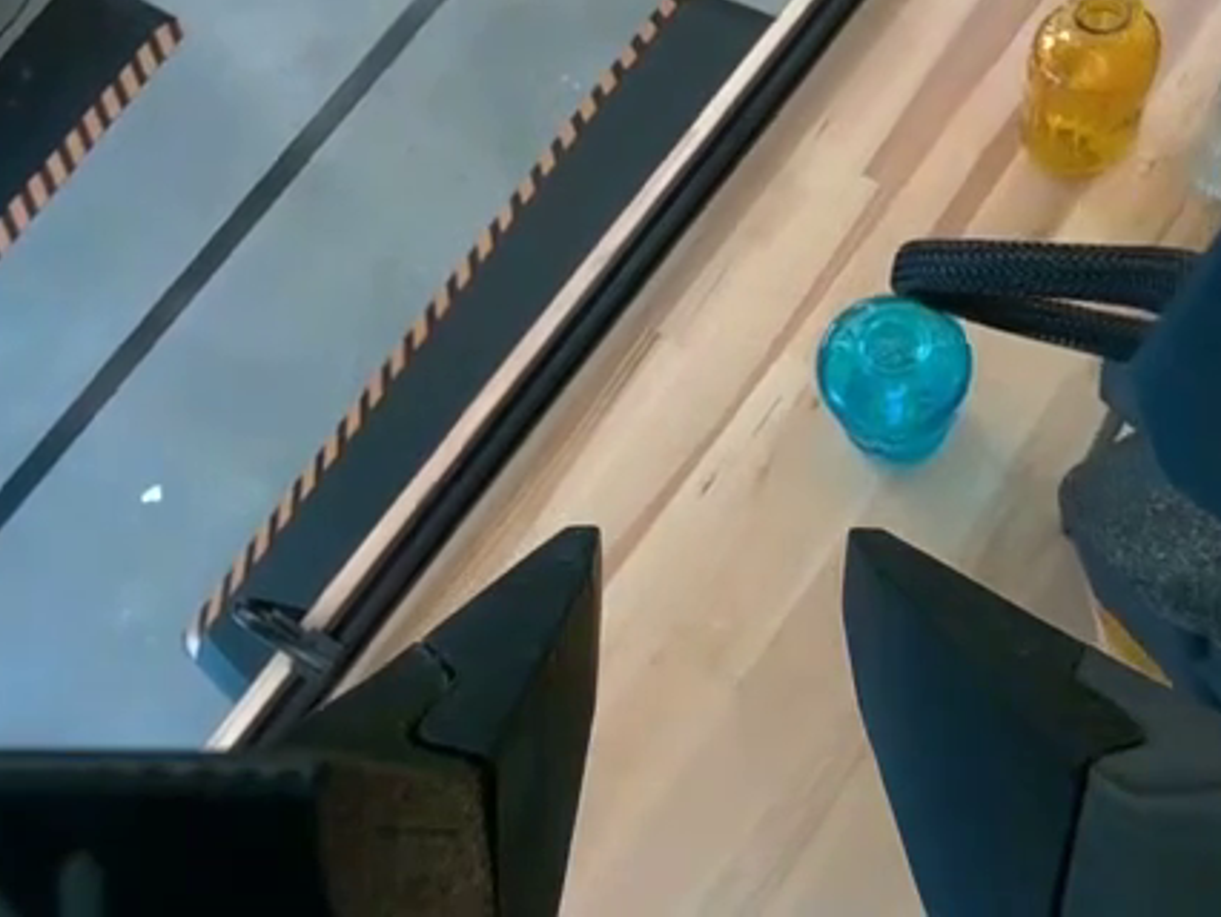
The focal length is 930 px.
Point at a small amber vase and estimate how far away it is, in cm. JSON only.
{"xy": [1093, 58], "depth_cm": 44.6}
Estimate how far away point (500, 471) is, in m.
0.548
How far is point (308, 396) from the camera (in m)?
1.697
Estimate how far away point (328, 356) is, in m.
1.715
